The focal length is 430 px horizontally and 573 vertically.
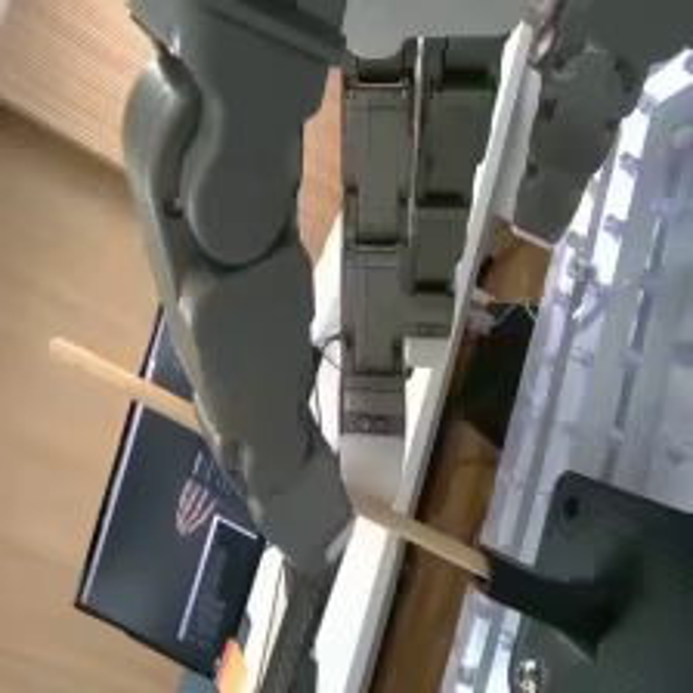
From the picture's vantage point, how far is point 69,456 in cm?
249.0

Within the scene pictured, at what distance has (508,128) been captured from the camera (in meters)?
0.575

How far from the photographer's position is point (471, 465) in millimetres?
1691

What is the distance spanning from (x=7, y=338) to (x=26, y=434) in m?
0.437

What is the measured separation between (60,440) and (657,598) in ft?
9.838

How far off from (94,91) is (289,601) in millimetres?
2461

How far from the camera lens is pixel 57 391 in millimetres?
2498

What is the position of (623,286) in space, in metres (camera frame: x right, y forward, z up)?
(0.121, 0.186, 0.020)

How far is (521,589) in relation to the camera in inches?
5.24

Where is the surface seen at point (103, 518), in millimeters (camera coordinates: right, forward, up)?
(-498, 846, -263)

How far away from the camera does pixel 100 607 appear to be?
845 millimetres

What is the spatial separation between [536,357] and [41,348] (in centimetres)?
298.0

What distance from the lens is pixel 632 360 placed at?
0.562ft

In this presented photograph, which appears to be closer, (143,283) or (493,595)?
(493,595)

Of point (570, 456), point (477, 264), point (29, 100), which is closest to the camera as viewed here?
point (570, 456)

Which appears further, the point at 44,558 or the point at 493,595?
the point at 44,558

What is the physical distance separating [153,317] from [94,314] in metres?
0.335

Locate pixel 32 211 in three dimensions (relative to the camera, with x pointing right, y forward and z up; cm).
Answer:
(-190.0, 250.7, 59.9)

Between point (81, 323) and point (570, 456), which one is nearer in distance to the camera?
point (570, 456)

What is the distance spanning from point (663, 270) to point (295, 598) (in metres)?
0.725

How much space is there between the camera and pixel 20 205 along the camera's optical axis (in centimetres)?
249.4

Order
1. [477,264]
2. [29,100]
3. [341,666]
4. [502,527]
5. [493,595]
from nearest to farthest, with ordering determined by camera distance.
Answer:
[493,595]
[502,527]
[341,666]
[477,264]
[29,100]

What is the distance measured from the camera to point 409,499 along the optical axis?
510 mm
